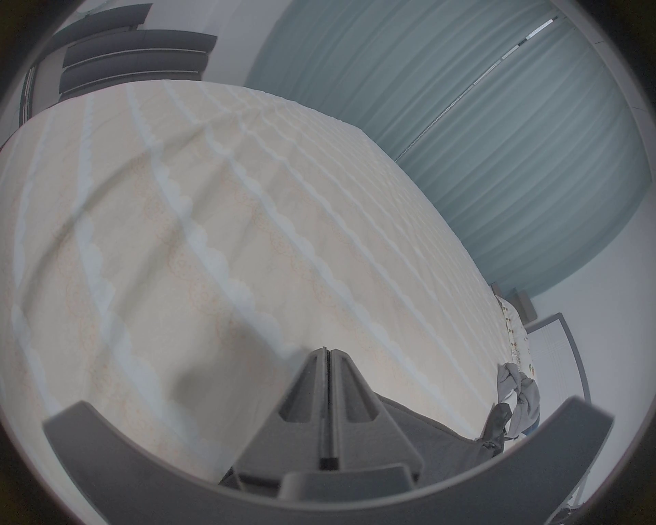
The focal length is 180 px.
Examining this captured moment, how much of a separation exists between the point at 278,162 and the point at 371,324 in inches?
9.20

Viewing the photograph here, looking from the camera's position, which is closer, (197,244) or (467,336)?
(197,244)

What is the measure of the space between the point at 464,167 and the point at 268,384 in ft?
4.787

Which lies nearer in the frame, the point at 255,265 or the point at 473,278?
the point at 255,265

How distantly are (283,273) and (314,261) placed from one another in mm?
36

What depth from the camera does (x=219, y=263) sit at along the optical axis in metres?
0.115

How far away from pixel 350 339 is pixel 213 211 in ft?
0.524

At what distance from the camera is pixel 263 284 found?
0.417 feet

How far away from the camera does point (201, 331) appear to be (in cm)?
8.8

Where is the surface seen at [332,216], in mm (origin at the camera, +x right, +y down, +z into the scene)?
(7, -58, 222)

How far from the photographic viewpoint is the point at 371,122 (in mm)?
1051

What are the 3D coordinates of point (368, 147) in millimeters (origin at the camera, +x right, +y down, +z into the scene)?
(174, -491, 662)

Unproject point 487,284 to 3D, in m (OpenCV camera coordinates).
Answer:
(0.998, 0.138, 0.870)

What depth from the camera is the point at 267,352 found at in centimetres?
10.4

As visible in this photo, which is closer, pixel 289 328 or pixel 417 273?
pixel 289 328

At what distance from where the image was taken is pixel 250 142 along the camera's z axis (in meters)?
0.210

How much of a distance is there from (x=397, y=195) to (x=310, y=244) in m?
0.412

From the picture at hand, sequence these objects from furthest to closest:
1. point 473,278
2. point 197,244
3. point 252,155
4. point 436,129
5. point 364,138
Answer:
1. point 436,129
2. point 364,138
3. point 473,278
4. point 252,155
5. point 197,244

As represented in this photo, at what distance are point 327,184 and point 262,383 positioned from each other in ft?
0.856

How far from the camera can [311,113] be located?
49.6cm

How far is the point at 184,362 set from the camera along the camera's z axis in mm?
74

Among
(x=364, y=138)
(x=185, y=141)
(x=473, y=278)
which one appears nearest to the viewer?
(x=185, y=141)

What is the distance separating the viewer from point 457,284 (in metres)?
0.415
